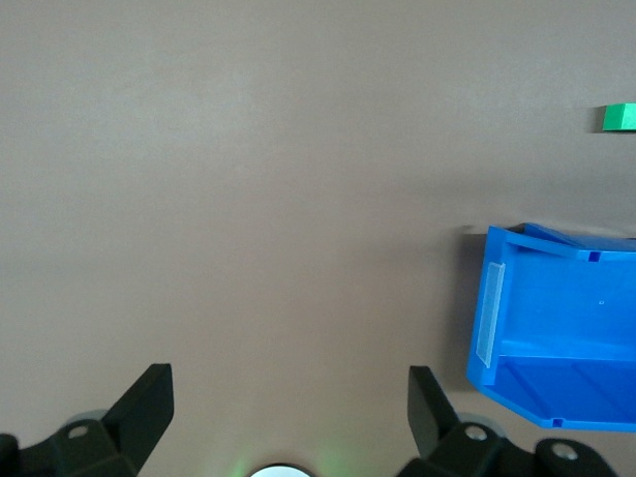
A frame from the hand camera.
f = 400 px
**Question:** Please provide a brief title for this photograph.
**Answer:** Robot Gripper Above a Plain Surface

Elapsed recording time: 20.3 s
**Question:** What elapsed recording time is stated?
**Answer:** The stated elapsed recording time is 20.3 seconds.

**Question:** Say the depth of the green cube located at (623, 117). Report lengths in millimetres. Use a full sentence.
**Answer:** The green cube located at (623, 117) has a depth from the camera of 523 mm.

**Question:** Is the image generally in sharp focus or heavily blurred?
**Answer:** Generally in sharp focus

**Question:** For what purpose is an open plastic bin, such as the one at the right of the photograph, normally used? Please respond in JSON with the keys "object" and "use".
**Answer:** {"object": "open plastic bin", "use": "storing and sorting small items"}

